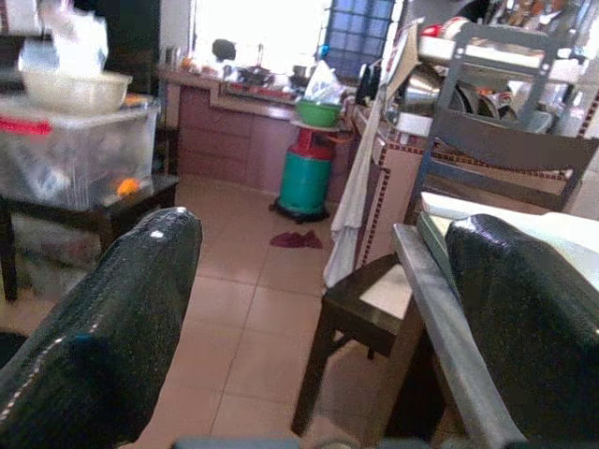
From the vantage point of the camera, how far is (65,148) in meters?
0.951

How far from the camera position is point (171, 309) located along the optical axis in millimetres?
77

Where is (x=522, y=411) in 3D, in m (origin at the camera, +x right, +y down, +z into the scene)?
(0.042, 0.036, 0.072)

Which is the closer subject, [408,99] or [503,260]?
[503,260]

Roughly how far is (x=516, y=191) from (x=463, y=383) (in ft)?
2.789

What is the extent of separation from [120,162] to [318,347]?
2.570 feet

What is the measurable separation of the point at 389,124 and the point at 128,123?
0.804 meters

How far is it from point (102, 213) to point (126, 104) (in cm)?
36.9

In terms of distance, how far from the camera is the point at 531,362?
0.226ft

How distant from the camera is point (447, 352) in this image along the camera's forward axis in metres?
0.258

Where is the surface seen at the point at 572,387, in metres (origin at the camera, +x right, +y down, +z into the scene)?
(0.043, 0.027, 0.061)

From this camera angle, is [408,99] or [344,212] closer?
[408,99]

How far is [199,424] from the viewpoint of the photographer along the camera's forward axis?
96.2 centimetres

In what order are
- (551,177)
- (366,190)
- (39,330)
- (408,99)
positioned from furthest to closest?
(366,190) > (408,99) > (551,177) > (39,330)

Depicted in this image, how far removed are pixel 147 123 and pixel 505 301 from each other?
1.309 m

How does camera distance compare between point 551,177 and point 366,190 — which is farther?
point 366,190

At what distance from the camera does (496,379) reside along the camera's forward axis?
8.1 cm

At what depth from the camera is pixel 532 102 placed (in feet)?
3.324

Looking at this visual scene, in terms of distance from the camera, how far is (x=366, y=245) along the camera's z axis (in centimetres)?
125.5

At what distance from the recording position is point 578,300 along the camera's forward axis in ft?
0.204

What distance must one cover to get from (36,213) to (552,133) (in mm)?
1440

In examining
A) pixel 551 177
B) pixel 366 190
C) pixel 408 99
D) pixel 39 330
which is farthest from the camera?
pixel 366 190

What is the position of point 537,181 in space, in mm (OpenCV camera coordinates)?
(588, -98, 943)
